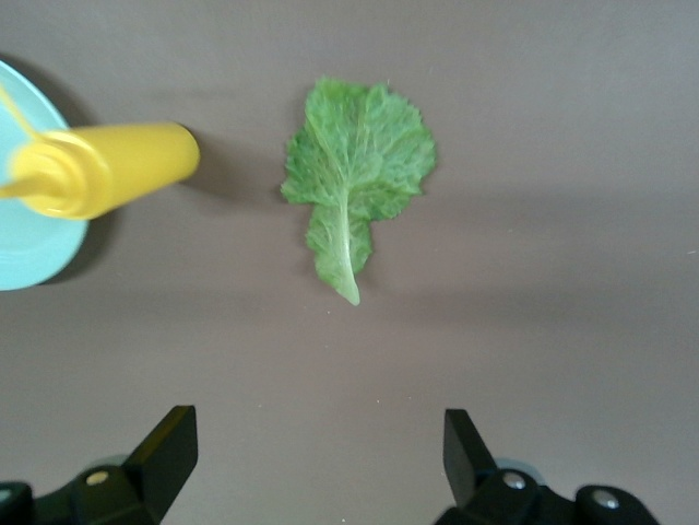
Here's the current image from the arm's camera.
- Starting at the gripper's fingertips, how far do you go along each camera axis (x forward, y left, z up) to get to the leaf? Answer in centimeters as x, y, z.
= (16.7, -1.9, 14.6)
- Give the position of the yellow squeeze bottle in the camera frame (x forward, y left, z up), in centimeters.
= (20.8, 13.6, 4.6)
